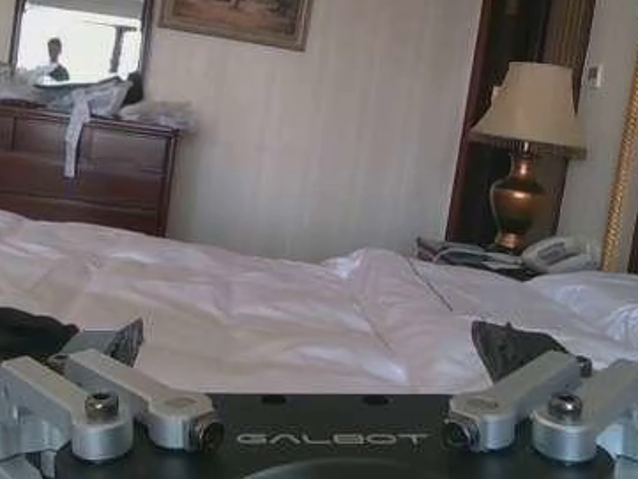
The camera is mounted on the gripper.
> Check which of the bed at pixel (283, 296) and the spot at (350, 117) is farther from the camera.
a. the bed at pixel (283, 296)
b. the spot at (350, 117)
b.
> Estimate depth: the spot at (255, 25).
a. 7.5 ft
b. 12.2 ft
c. 19.7 ft
d. 31.9 ft
b.
> how far away is the spot at (430, 39) from the camera in this shot
a. 12.8 ft
b. 6.9 ft
a.
> quick check: the spot at (32, 138) or the spot at (403, 142) closer to cam?
a. the spot at (403, 142)
b. the spot at (32, 138)
b.
> How far apart are the spot at (32, 138) and the bed at pixel (283, 296) in real space, point to point?
a. 12.4 ft
b. 7.2 ft
c. 21.5 ft
b.
> In this picture, how far from the camera is the spot at (472, 216)?
a. 27.5 ft
b. 13.0 ft
c. 6.1 ft
d. 58.2 ft
b.
